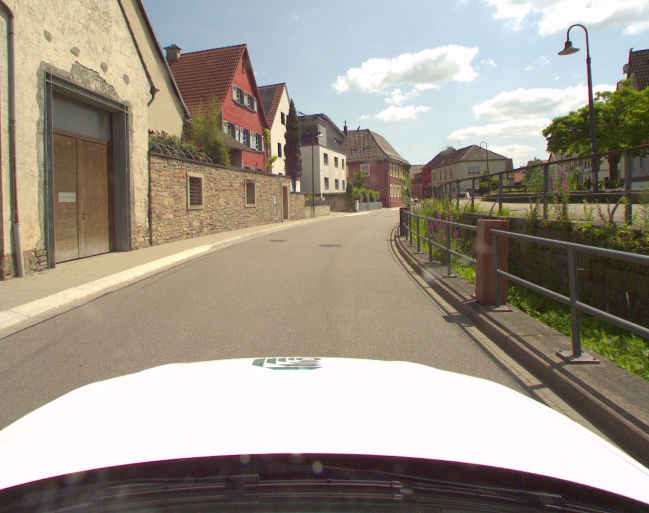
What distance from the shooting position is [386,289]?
7.64 meters

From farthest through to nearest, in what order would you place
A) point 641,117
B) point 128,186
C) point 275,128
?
point 275,128
point 641,117
point 128,186

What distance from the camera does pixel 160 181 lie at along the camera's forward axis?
13.2 metres

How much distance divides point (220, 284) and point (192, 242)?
7045 millimetres

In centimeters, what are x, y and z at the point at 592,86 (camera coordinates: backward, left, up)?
(-1187, -728, 465)

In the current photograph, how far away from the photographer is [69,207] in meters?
9.58

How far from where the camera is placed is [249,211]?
70.1 ft

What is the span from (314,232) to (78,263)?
1219cm

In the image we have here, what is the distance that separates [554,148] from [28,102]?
24328 mm

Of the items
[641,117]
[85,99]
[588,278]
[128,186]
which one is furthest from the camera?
[641,117]

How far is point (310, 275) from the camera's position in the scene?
877 cm

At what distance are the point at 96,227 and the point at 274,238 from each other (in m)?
7.40

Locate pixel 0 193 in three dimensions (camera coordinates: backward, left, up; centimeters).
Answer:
(-703, 597, 110)

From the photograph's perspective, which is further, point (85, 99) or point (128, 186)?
point (128, 186)

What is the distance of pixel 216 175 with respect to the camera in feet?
57.6

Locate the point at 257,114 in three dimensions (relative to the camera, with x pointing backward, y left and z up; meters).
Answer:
(-28.59, 4.88, 9.94)

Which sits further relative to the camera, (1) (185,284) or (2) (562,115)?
(2) (562,115)

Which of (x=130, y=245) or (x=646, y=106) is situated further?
(x=646, y=106)

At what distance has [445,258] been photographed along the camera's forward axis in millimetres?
8853

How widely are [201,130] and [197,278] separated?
1232cm

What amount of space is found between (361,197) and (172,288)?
1673 inches

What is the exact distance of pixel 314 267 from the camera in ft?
32.1

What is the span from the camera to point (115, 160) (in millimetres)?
11263
